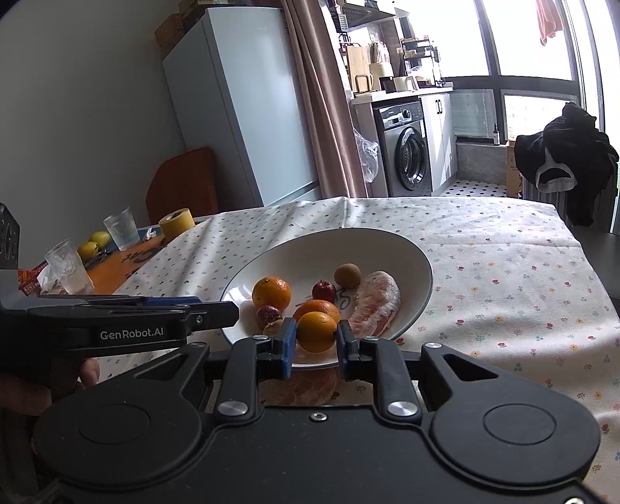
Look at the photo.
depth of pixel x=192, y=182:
45.2 in
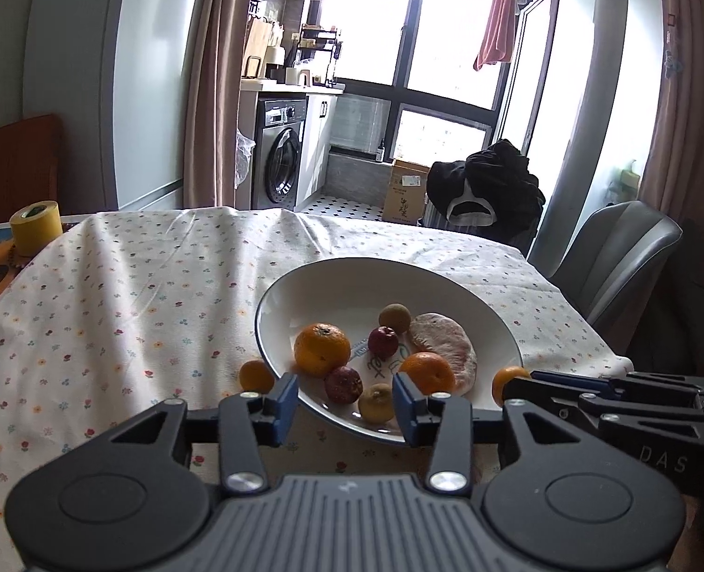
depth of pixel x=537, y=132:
62.8 in
